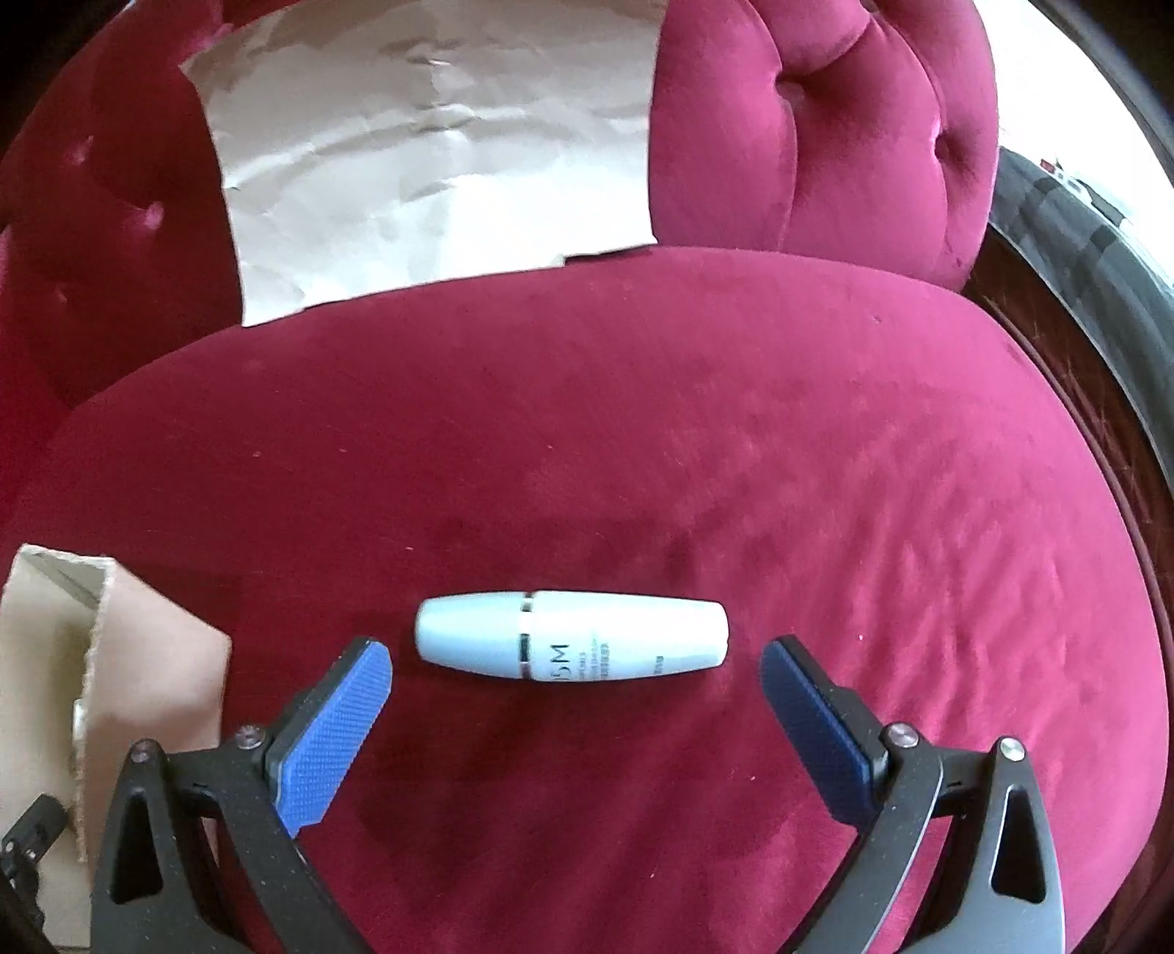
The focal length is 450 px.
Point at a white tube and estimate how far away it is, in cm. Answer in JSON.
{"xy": [573, 635], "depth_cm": 11.9}
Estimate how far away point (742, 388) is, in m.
0.195
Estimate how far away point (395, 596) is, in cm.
14.8
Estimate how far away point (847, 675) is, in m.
0.130
